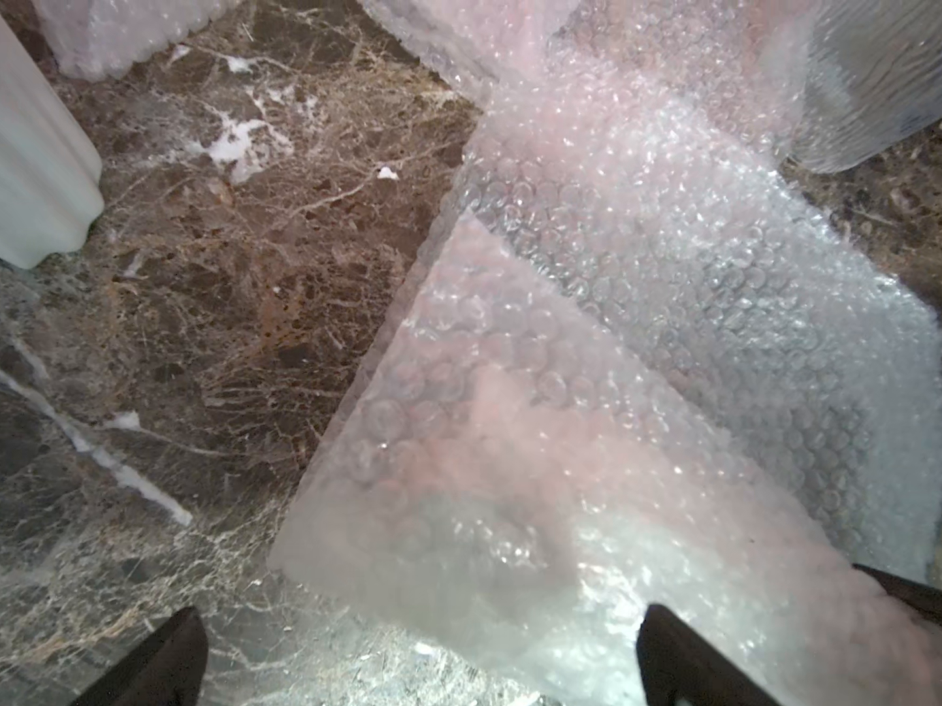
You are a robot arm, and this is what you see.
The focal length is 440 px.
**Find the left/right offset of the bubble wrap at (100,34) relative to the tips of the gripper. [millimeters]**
125 mm to the left

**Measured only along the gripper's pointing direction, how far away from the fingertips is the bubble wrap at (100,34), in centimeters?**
15.0 cm

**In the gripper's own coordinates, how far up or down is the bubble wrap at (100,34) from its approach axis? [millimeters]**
124 mm up

